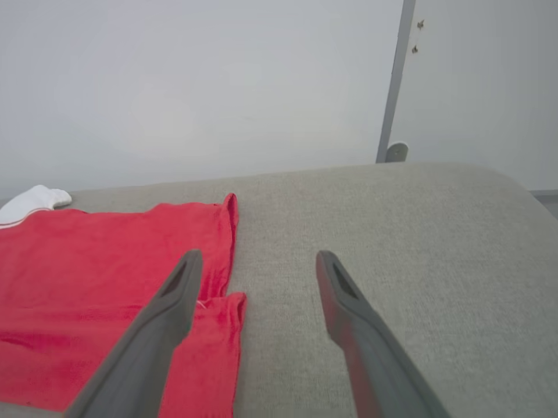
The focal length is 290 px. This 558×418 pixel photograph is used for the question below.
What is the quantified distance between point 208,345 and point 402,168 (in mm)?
327

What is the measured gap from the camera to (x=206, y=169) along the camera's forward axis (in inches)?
23.60

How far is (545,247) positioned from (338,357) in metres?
0.24

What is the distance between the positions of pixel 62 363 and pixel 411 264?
1.041ft

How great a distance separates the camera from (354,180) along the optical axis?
1.249ft

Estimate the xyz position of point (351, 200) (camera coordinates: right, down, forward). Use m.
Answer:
(0.085, -0.010, 0.350)

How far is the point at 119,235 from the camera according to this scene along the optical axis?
1.060 ft

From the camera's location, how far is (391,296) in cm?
25.6

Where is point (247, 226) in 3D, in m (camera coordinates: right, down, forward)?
(-0.036, 0.020, 0.324)

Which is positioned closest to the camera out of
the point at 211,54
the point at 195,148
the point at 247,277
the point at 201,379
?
the point at 201,379

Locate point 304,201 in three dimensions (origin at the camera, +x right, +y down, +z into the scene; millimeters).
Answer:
(31, -8, 353)

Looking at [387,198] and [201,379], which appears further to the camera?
[387,198]

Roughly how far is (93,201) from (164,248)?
0.595 ft

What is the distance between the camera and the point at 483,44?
1.710 feet

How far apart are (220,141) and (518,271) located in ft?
1.56

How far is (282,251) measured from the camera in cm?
29.5

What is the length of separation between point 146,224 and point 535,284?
390 millimetres

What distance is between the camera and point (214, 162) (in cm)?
59.0

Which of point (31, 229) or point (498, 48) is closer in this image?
point (31, 229)

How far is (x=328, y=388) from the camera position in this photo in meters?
0.21

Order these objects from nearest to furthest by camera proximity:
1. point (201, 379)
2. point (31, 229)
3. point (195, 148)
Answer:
point (201, 379) → point (31, 229) → point (195, 148)

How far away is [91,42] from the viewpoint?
0.42 metres

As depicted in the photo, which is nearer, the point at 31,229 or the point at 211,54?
the point at 31,229
